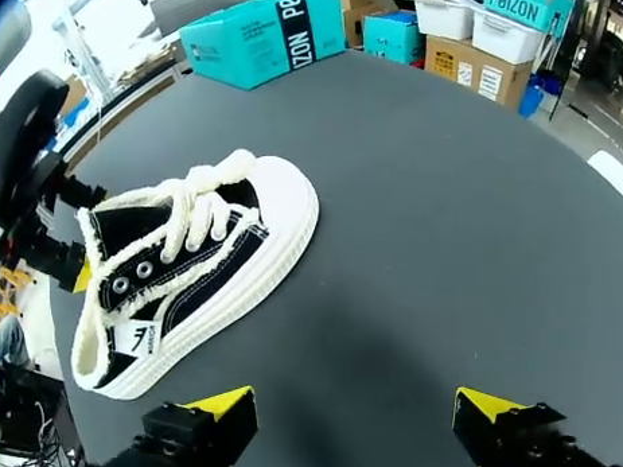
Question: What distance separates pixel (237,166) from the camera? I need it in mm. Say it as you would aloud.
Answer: One hundred eighty-one millimetres.

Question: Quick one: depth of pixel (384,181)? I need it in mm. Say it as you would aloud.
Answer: Two hundred sixty-one millimetres.

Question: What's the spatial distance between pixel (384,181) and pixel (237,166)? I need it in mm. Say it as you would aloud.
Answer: One hundred forty-two millimetres.

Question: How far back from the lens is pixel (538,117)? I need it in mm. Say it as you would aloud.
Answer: One thousand five hundred eleven millimetres.

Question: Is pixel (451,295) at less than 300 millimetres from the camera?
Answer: Yes.

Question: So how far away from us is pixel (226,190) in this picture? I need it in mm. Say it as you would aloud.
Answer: One hundred eighty-seven millimetres.

